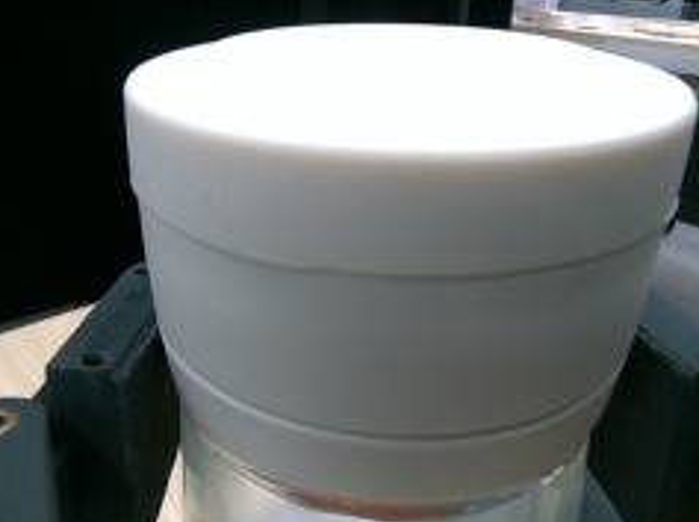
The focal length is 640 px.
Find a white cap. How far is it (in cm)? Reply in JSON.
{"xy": [408, 178], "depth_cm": 4.6}
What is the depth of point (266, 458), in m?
0.062
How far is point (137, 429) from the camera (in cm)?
7.3
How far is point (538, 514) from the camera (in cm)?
6.9
